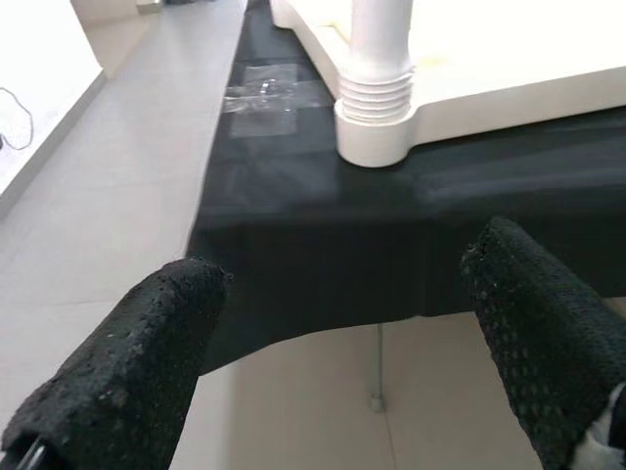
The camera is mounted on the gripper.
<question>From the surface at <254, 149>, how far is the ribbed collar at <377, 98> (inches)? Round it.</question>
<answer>4 in</answer>
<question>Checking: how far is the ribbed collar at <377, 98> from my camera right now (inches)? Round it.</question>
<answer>10 in</answer>
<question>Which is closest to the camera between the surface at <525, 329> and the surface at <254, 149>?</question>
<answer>The surface at <525, 329></answer>
